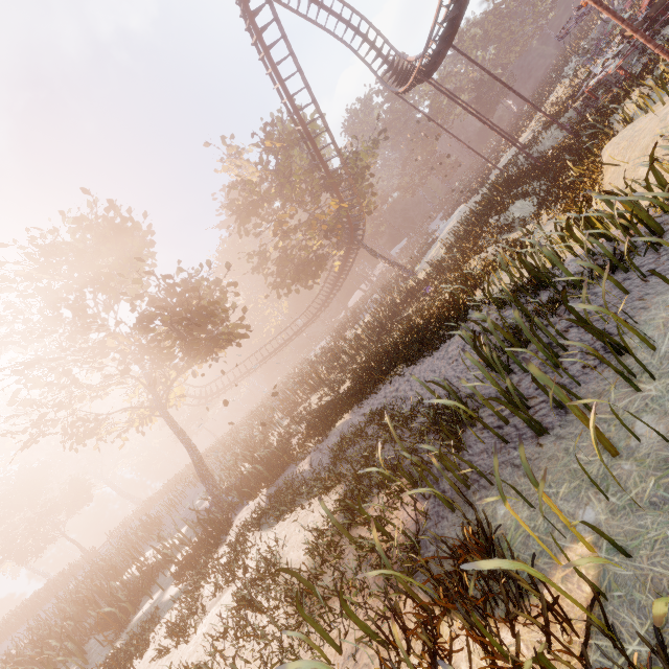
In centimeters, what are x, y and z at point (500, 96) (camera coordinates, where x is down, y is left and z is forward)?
(-3868, -2695, 5441)

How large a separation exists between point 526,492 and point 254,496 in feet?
36.3

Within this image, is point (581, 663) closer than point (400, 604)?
Yes

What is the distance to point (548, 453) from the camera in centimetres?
368

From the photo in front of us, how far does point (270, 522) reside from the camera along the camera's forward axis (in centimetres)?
937

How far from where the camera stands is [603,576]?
243cm

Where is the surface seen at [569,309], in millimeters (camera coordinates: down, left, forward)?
(-316, -3020, 4305)

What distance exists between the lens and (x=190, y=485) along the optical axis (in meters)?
26.3

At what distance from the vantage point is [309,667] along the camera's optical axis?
2.80 metres

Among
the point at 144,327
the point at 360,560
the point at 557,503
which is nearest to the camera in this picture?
the point at 557,503

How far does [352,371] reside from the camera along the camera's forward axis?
17891 millimetres

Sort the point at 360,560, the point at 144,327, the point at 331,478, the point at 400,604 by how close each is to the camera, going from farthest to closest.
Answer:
the point at 144,327 > the point at 331,478 > the point at 360,560 > the point at 400,604

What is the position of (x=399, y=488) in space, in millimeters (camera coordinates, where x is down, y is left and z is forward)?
(2481, -1051, 5383)

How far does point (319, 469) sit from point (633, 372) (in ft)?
25.9

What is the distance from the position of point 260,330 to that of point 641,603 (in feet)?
221

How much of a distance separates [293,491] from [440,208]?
76.2m

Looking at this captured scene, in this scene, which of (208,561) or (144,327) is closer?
(208,561)

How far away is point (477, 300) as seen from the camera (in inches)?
399

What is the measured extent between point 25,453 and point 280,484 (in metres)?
48.2

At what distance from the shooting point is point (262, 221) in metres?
28.3

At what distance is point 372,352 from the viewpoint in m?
16.9

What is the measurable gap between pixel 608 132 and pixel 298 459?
18.9m

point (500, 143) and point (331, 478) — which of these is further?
point (500, 143)
